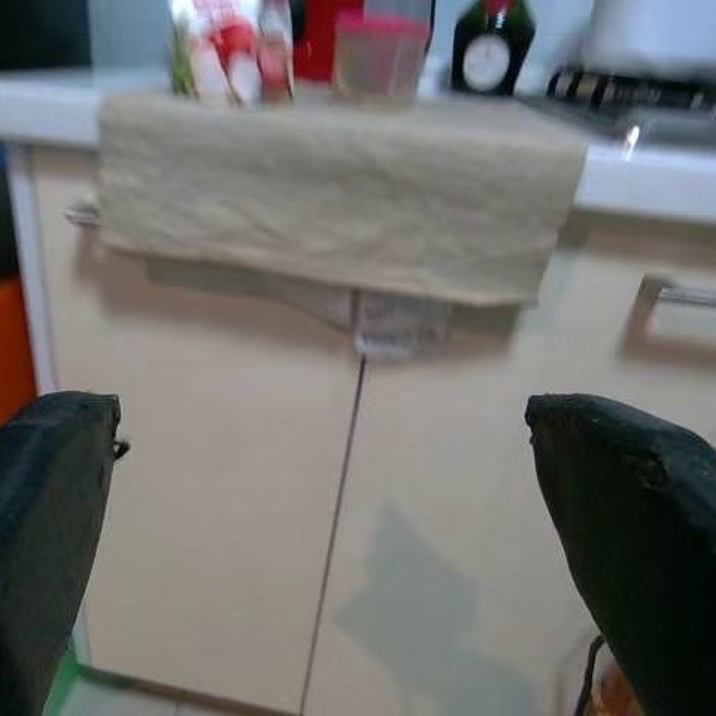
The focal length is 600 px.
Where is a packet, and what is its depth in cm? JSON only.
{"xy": [231, 44], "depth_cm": 39.0}
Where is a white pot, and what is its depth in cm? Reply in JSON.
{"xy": [654, 48], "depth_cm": 60.7}
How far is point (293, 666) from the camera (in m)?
0.671
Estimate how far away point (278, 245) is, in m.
0.413
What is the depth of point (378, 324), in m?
0.451
